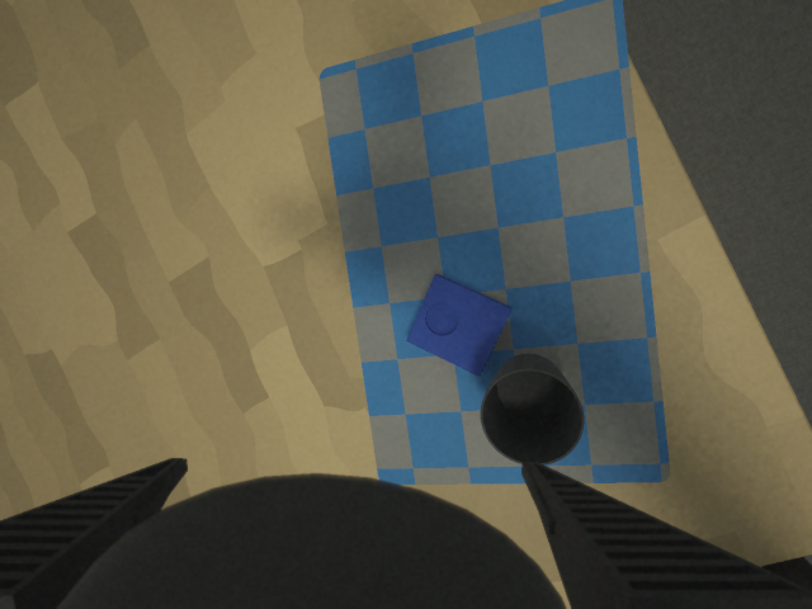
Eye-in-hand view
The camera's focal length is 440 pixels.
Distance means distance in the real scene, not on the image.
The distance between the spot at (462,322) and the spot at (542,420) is 10 cm.
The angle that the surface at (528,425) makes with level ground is 85 deg.
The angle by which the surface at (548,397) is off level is 0 deg.
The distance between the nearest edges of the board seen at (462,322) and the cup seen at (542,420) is 1 cm.
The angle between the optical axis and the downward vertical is 16 deg.
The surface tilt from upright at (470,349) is 90 deg.
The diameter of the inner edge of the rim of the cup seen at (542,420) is 6 cm.
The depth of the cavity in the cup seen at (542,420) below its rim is 7 cm.
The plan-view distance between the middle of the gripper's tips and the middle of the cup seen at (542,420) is 7 cm.
